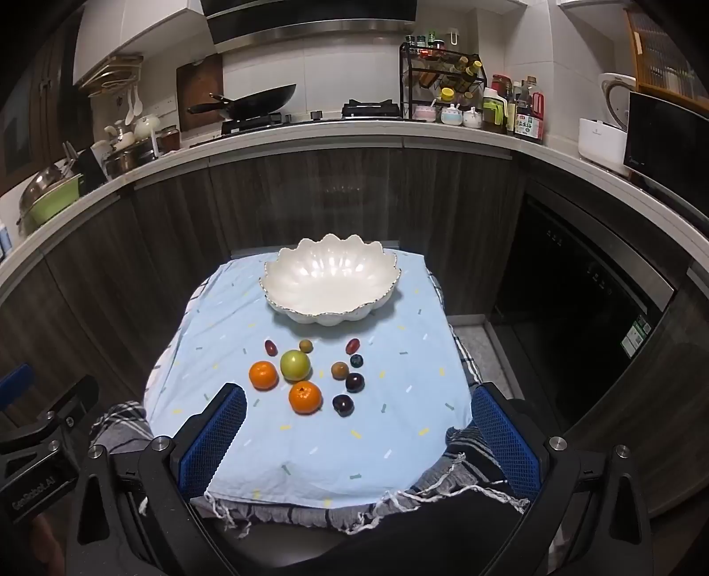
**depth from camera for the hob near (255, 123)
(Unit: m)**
approximately 0.785 m

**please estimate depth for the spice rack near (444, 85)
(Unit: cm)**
approximately 84.7 cm

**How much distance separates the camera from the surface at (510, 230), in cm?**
approximately 82.2 cm

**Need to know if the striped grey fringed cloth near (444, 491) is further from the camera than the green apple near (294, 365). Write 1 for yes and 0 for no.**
0

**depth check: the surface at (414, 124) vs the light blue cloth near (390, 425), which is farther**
the surface at (414, 124)

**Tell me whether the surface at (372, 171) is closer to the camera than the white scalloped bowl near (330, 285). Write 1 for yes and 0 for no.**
0

